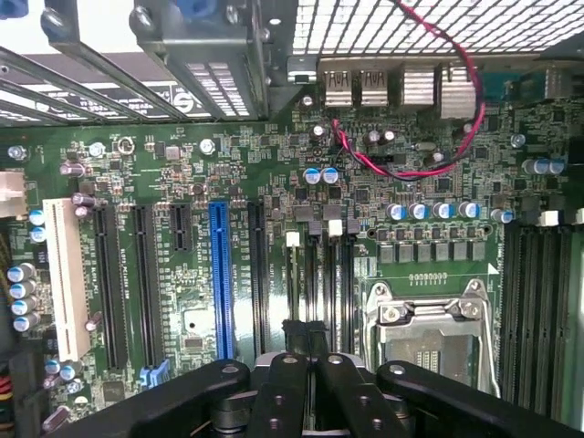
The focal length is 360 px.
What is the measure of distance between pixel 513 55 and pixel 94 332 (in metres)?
0.256

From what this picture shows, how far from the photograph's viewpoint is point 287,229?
0.653 ft

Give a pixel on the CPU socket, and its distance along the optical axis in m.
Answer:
[429, 320], 0.201 m

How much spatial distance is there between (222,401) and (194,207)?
0.122 m

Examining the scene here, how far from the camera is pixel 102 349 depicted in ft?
0.670

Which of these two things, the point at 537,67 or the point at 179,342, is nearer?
the point at 537,67

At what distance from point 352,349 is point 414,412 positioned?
112mm

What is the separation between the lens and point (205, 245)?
0.199 metres

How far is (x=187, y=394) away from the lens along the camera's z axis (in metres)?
0.088

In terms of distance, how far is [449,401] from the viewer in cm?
8.7

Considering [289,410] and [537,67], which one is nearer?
[289,410]

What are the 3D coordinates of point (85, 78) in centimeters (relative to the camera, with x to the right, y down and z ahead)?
(-6.6, -4.7, 11.4)

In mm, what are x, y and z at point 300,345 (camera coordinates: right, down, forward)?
(4, 45, 133)

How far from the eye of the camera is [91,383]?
0.205 metres

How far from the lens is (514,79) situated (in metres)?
0.186

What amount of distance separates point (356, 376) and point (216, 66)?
9.5 centimetres

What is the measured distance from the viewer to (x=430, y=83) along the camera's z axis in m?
0.166

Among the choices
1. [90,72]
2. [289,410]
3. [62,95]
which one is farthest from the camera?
[62,95]
